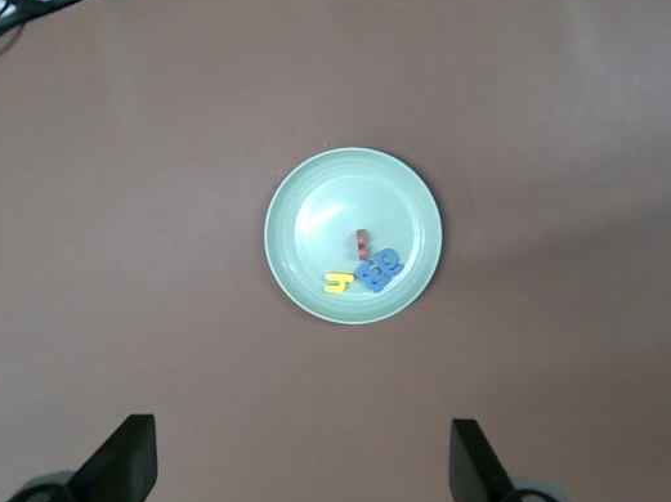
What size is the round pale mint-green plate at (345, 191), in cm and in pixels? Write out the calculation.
Actual size ~ 19.9 cm
Edges: (264, 236), (441, 236)
Size in the image = 441 - 264 = 177 px
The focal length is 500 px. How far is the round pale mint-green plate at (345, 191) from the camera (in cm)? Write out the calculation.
Distance from the camera = focal length * actual size / size in the image = 500 * 19.9 / 177 = 56.2 cm
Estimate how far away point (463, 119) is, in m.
0.561
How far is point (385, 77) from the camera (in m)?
0.564
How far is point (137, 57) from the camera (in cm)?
58.9
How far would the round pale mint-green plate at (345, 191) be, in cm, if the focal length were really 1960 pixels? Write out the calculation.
Distance from the camera = focal length * actual size / size in the image = 1960 * 19.9 / 177 = 220.4 cm
